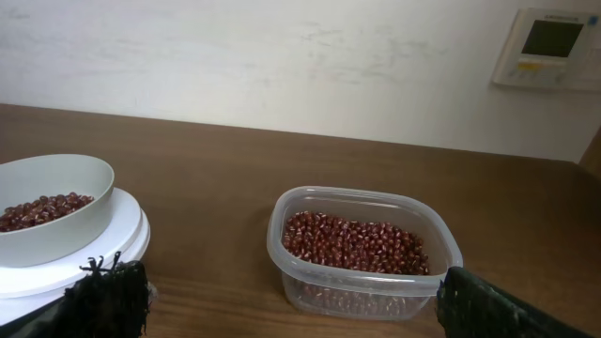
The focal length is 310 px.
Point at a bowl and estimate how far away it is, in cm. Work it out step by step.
Pixel: (329, 290)
Endpoints: (267, 245), (462, 265)
Apparent span = √((462 - 267)² + (265 - 245)²) = 196 px
Real span ≈ 15.8 cm
Depth = focal length · real span / apparent span = 310 · 15.8 / 196 = 25.0 cm
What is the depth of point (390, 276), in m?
0.225
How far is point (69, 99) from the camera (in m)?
0.615
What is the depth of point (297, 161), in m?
0.521
